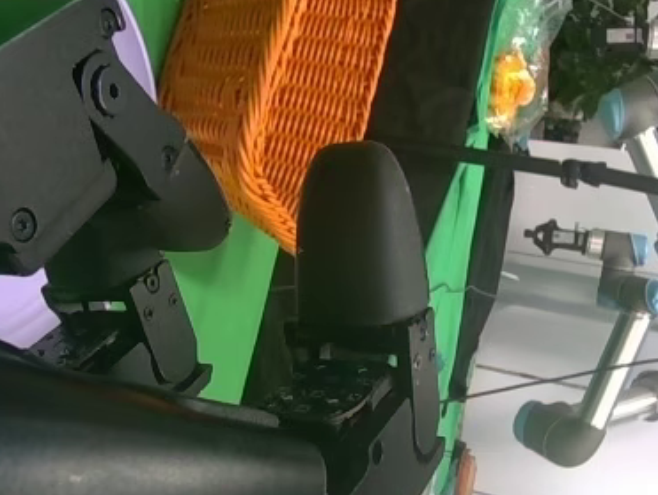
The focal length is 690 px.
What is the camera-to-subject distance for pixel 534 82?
1179mm

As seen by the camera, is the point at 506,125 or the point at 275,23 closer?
the point at 275,23

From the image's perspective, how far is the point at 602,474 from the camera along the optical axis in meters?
1.802

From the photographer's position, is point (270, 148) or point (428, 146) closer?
point (270, 148)

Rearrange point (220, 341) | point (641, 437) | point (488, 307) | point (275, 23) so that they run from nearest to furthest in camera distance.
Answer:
point (275, 23) < point (220, 341) < point (488, 307) < point (641, 437)

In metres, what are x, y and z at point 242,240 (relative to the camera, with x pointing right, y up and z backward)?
(-0.070, 0.005, -0.557)

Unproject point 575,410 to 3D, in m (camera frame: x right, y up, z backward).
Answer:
(0.551, -0.365, -1.505)

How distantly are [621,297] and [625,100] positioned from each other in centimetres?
45.5

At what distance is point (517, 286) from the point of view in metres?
1.968

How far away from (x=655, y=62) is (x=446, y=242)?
0.650 metres

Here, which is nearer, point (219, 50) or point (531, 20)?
point (219, 50)

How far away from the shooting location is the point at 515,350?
2.019 metres

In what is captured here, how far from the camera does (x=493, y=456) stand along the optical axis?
1.897 metres

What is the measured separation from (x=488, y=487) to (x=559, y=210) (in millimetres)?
807

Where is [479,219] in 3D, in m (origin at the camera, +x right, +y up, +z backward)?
(0.272, 0.050, -1.241)

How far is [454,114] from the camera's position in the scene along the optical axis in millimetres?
1050

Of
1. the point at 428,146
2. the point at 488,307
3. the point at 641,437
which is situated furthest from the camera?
the point at 641,437

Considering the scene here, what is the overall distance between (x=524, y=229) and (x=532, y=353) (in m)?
0.374

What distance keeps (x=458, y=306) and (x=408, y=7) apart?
489 millimetres

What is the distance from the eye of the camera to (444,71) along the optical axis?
1077 millimetres

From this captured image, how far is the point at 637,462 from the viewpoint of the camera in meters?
1.779

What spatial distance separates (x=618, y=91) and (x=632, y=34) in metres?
0.378

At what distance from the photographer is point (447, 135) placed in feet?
3.425
